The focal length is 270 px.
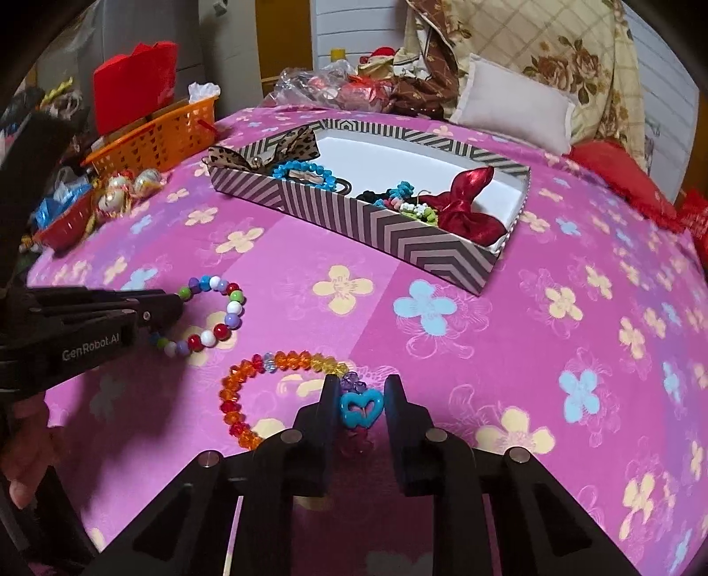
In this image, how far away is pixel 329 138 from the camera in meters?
0.387

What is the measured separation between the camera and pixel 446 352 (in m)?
0.143

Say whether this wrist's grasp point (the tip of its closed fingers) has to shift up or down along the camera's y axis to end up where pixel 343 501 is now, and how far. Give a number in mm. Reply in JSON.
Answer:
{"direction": "down", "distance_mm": 43}

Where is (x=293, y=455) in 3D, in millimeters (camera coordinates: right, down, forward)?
(-18, 41, 71)

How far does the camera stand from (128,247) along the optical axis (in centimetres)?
23.0

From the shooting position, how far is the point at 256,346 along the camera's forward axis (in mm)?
148

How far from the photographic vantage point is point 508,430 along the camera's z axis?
113 mm

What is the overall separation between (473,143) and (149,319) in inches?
21.05

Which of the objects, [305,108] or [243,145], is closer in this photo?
[243,145]

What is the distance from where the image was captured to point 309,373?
0.137m

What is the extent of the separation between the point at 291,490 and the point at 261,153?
0.386 m

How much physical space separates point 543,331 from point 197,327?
0.743 ft

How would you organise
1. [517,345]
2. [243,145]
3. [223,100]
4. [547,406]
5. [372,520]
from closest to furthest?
1. [372,520]
2. [547,406]
3. [517,345]
4. [243,145]
5. [223,100]

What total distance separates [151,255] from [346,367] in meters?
0.229

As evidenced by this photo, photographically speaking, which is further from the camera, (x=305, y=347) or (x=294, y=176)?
(x=294, y=176)

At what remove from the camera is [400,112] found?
2.353 feet

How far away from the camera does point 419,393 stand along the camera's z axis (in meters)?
0.129

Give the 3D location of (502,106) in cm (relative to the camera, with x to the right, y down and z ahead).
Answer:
(46.4, -66.2, 58.2)

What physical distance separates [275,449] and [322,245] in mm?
162

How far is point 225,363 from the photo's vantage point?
0.462 ft

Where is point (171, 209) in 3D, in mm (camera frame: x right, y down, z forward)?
(-237, -135, 273)

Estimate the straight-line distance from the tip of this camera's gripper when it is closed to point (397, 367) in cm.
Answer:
2.4

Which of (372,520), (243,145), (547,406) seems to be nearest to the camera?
(372,520)

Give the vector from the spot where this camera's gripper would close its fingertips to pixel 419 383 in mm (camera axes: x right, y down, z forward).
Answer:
(31, -2, 4)

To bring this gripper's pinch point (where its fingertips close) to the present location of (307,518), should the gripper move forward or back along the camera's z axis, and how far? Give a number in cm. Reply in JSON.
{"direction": "back", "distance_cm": 3.7}

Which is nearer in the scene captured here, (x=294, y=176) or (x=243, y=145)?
(x=294, y=176)

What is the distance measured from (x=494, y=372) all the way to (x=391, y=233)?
109mm
